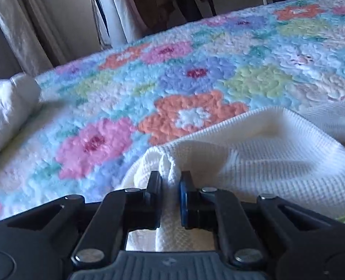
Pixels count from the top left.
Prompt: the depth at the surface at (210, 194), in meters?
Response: ~0.102 meters

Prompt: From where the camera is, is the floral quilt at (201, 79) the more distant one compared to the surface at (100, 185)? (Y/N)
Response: Y

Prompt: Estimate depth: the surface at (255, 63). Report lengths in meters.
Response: ~0.511 meters

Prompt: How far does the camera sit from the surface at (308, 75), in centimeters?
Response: ~42.2 centimeters

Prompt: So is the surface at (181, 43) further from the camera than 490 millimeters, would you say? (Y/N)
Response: Y

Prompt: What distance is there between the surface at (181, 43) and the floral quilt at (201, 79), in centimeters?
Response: ~26.5 centimeters

